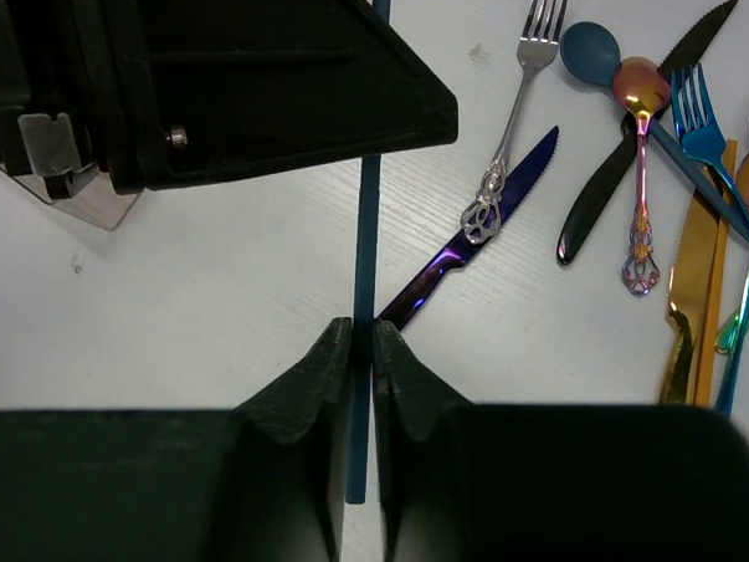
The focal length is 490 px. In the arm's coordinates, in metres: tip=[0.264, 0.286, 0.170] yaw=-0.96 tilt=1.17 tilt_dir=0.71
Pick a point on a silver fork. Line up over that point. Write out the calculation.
Silver fork: pixel (537, 49)
Going straight down, the gripper lands at: (361, 330)
Offset right in the picture ≈ 0.088 m
Offset up in the picture ≈ 0.222 m
Picture right, in the arm's axes = (cos(yaw), sin(yaw)) = (cos(-0.96), sin(-0.96)) = (0.574, -0.819)
Picture up, in the arm's axes = (-sin(yaw), cos(yaw)) = (0.819, 0.574)
Move = offset right × picture right + offset up × picture up = 0.088 × (0.574, -0.819) + 0.222 × (0.819, 0.574) = (0.232, 0.055) m
Target = tip + move = (0.264, 0.286) + (0.232, 0.055) = (0.496, 0.341) m
Length of the move = √(0.232² + 0.055²) = 0.238 m
Lined up before moving (within 0.02 m)? 0.238 ≥ 0.02, so no
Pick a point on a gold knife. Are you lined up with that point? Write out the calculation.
Gold knife: pixel (689, 279)
Going straight down, the gripper lands at: (361, 330)
Offset right in the picture ≈ 0.155 m
Offset up in the picture ≈ 0.050 m
Picture right, in the arm's axes = (cos(yaw), sin(yaw)) = (cos(-0.96), sin(-0.96)) = (0.574, -0.819)
Picture up, in the arm's axes = (-sin(yaw), cos(yaw)) = (0.819, 0.574)
Move = offset right × picture right + offset up × picture up = 0.155 × (0.574, -0.819) + 0.050 × (0.819, 0.574) = (0.130, -0.098) m
Target = tip + move = (0.264, 0.286) + (0.130, -0.098) = (0.394, 0.188) m
Length of the move = √(0.130² + (-0.098)²) = 0.163 m
Lined up (within 0.02 m)? 0.163 ≥ 0.02, so no
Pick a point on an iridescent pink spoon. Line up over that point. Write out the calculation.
Iridescent pink spoon: pixel (640, 88)
Going straight down, the gripper lands at: (361, 330)
Offset right in the picture ≈ 0.145 m
Offset up in the picture ≈ 0.173 m
Picture right, in the arm's axes = (cos(yaw), sin(yaw)) = (cos(-0.96), sin(-0.96)) = (0.574, -0.819)
Picture up, in the arm's axes = (-sin(yaw), cos(yaw)) = (0.819, 0.574)
Move = offset right × picture right + offset up × picture up = 0.145 × (0.574, -0.819) + 0.173 × (0.819, 0.574) = (0.225, -0.019) m
Target = tip + move = (0.264, 0.286) + (0.225, -0.019) = (0.489, 0.267) m
Length of the move = √(0.225² + (-0.019)²) = 0.226 m
Lined up before moving (within 0.02 m)? 0.226 ≥ 0.02, so no
